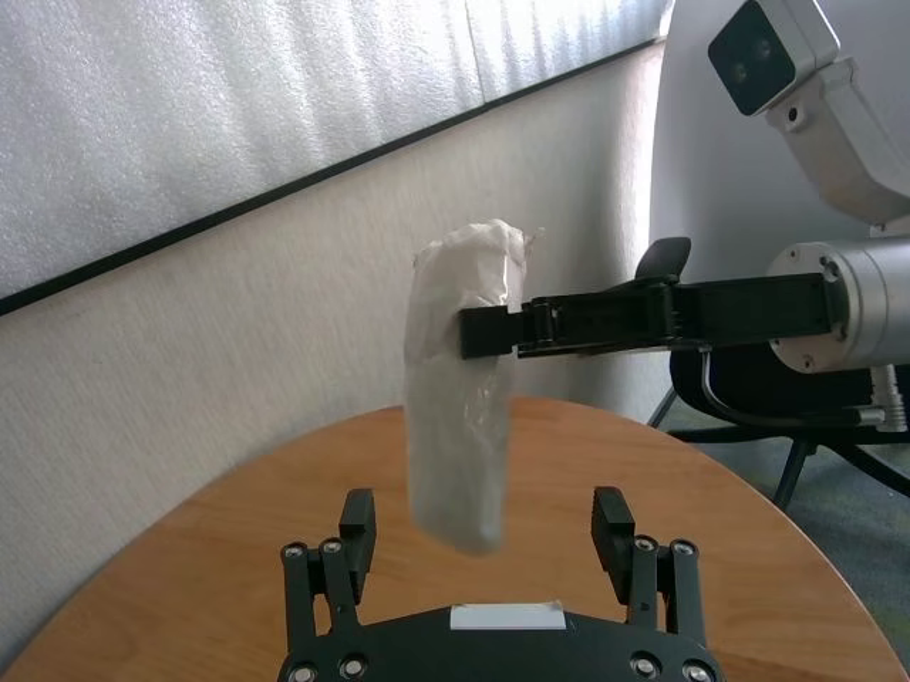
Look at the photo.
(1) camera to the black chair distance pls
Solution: 98.9 cm
